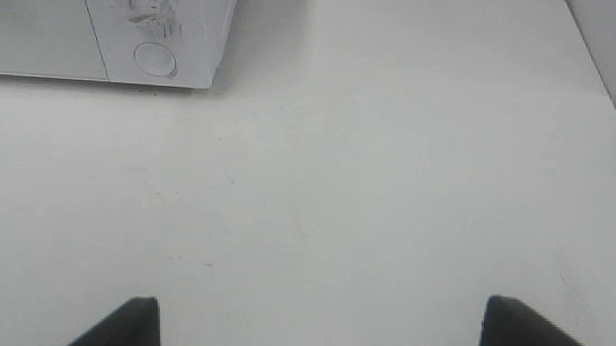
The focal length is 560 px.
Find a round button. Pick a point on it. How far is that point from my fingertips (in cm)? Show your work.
Where the fingertips would meet: at (323, 337), depth ≈ 12.0 cm
Round button: at (154, 58), depth ≈ 49.1 cm
Forward = object depth − fingertip depth = 49.1 − 12.0 = 37.1 cm
Right of the fingertips ≈ -14.6 cm
Down from the fingertips ≈ -14.7 cm
Total distance = √(forward² + right² + down²) = √(37.1² + (-14.6)² + (-14.7)²) = 42.5 cm
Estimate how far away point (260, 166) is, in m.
0.480
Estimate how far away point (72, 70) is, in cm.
50.5
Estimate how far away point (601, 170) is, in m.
0.502
